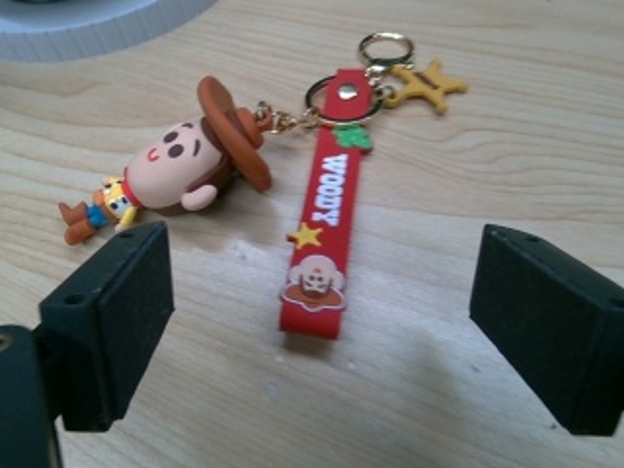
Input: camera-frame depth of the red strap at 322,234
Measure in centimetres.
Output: Approx. 12.7 centimetres.
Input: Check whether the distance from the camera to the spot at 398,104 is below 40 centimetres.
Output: Yep.
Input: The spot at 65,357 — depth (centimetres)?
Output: Approx. 6.2 centimetres.
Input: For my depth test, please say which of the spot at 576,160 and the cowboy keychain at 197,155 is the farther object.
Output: The spot at 576,160.
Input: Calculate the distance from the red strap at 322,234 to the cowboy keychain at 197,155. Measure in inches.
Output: Approx. 1.8 inches.
